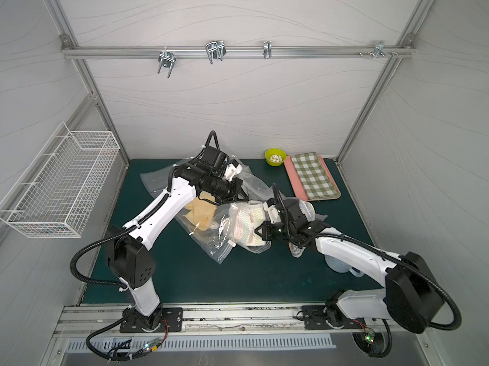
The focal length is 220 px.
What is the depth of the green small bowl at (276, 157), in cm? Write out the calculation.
Actual size: about 12.0 cm
Opposite edges: (264, 157), (287, 157)
Size in the image = 287 - 264 = 23 px
Depth = focal length * actual size / size in the image = 220 * 12.0 / 23 = 114.8 cm
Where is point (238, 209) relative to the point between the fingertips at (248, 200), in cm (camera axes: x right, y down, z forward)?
-3.7, 2.5, -4.0
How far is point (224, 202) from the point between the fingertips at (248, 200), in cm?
9.2
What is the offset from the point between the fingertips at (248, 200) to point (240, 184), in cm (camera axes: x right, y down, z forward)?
-3.1, -5.5, -7.2
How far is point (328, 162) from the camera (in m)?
1.25
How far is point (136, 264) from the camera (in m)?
0.44
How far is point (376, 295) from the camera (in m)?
0.53
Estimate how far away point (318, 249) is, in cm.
59.5
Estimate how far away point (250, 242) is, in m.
0.84
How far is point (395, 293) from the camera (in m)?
0.43
